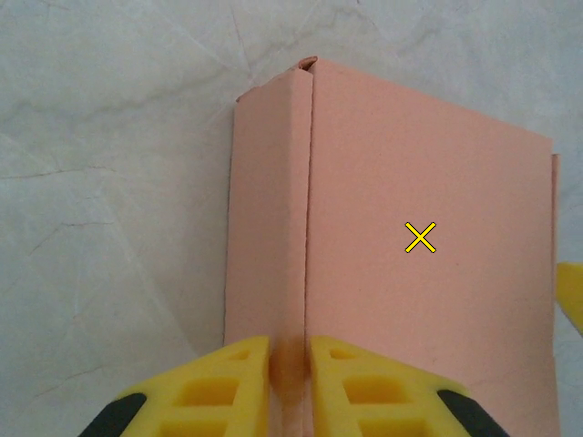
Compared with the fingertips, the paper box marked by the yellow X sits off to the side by 0.043 meters to the right.
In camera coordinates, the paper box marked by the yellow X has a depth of 0.117 meters.
